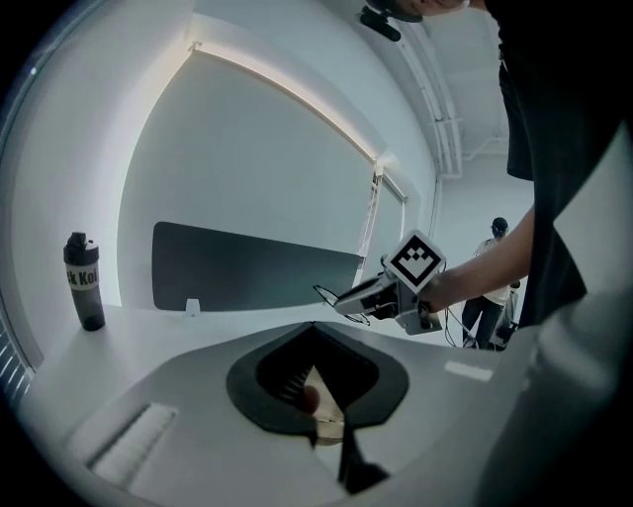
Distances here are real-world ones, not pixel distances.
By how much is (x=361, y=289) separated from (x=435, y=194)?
2.99 metres

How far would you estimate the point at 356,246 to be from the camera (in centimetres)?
102.0

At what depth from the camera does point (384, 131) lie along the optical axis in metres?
0.81

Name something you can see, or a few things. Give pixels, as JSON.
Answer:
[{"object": "person", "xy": [493, 277]}, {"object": "case", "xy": [323, 408]}]

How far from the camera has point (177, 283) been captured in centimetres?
30.6

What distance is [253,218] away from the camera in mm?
571

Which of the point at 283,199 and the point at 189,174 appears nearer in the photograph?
the point at 189,174

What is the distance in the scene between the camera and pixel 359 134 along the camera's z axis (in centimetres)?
79.5

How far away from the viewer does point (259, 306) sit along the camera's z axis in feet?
1.55

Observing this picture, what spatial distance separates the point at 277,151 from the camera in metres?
0.56

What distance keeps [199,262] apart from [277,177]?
45.6cm

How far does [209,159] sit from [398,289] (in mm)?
664

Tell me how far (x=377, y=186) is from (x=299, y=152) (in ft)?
2.52

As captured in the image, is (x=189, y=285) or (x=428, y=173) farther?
(x=428, y=173)

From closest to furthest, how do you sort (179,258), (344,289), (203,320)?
(179,258)
(203,320)
(344,289)

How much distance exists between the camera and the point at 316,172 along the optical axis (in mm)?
708

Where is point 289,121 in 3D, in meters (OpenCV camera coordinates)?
(-0.112, -0.607, 0.556)

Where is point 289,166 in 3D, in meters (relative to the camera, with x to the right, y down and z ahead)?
(-0.109, -0.386, 0.614)
